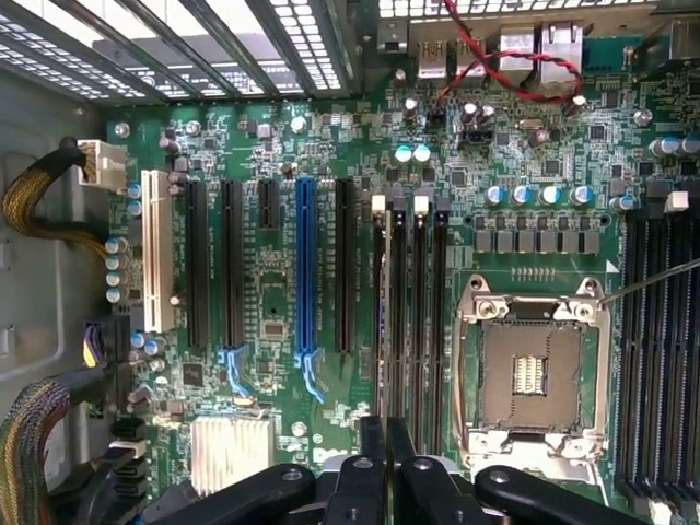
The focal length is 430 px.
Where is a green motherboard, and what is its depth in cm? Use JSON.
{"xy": [273, 142], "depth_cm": 23.1}
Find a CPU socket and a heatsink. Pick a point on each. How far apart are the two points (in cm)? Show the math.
CPU socket: pixel (533, 373), depth ≈ 22.2 cm
Heatsink: pixel (229, 451), depth ≈ 23.5 cm
Offset across the image ≈ 16.8 cm
Depth offset = 23.5 - 22.2 = 1.3 cm
Distance = sqrt(offset across the image^2 + depth offset^2) = sqrt(16.8^2 + 1.3^2) = 16.9 cm
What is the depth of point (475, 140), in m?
0.21
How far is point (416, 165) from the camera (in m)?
0.22
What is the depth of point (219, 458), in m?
0.24
